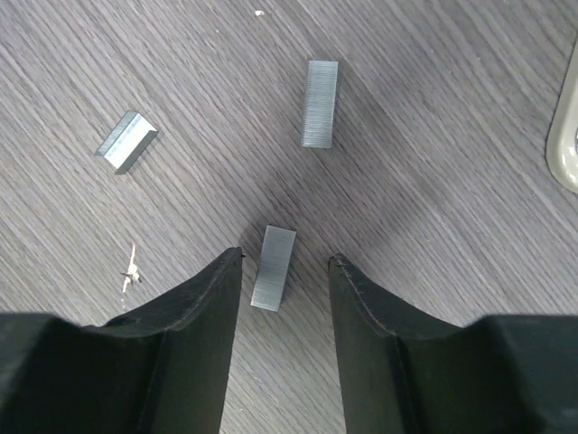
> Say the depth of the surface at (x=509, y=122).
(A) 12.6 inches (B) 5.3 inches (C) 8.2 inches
(B)
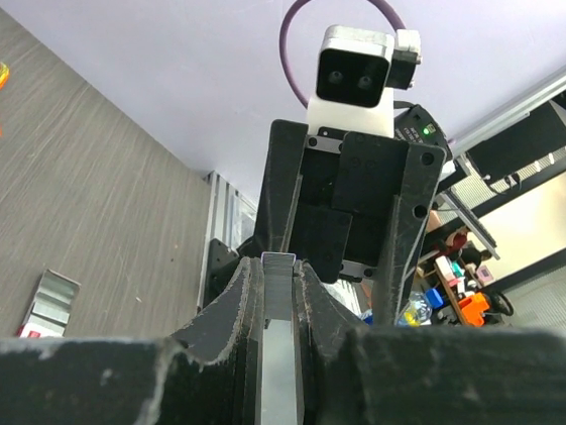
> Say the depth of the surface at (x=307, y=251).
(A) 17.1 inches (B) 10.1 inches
(B)
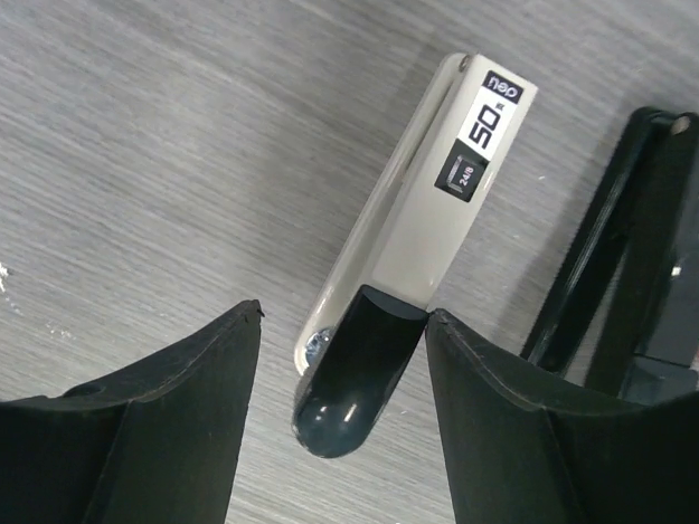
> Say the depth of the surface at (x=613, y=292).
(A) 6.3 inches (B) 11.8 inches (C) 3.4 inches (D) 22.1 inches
(A)
